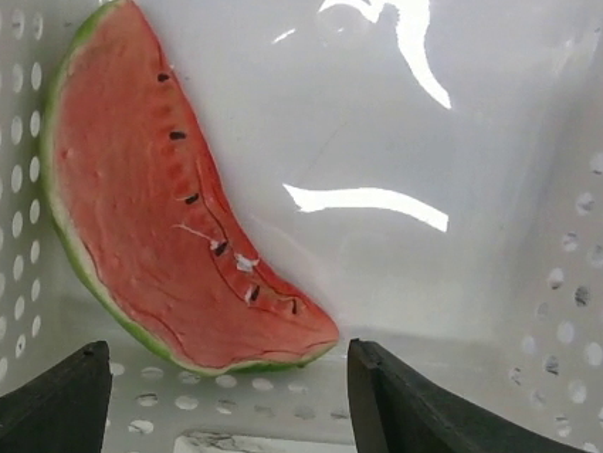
Q1. How long is the watermelon slice at pixel column 155, row 242, as best you can tell?
[A] 0.025 metres
[B] 0.055 metres
[C] 0.120 metres
[D] 0.011 metres
A1. [C]

Q2. Planning a pinch grasp: is the watermelon slice at pixel column 155, row 242 narrower than the 0.1 metres finger gap?
[A] No
[B] Yes
A2. [B]

Q3. What's the z-distance of the white slotted basket at pixel column 451, row 125 from the camera?
[A] 0.441 metres
[B] 0.209 metres
A3. [B]

Q4. What's the straight distance from the white slotted basket at pixel column 451, row 125 over to the watermelon slice at pixel column 155, row 242?
[A] 0.036 metres
[B] 0.217 metres
[C] 0.065 metres
[D] 0.119 metres
A4. [D]

